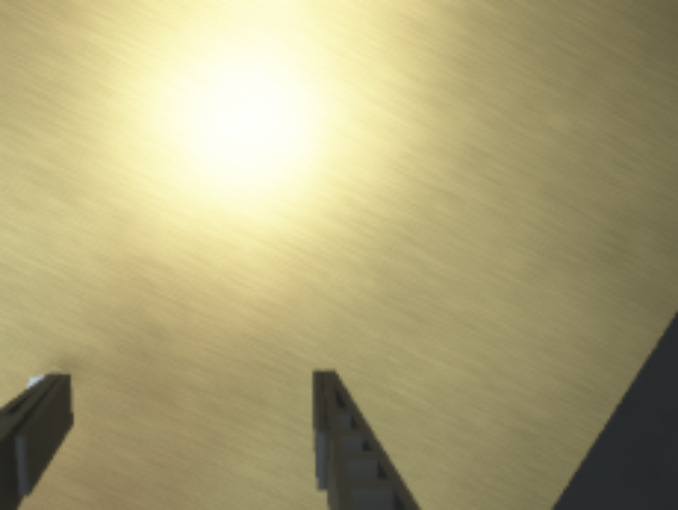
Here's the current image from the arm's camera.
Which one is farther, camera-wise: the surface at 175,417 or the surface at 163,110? surface at 175,417
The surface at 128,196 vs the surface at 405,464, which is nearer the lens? surface at 128,196
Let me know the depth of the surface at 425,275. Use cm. 22.4
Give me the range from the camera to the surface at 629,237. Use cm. 22.5
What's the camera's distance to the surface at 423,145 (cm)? 20.4
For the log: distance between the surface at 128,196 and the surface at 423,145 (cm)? 11.5
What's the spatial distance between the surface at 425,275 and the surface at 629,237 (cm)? 8.3
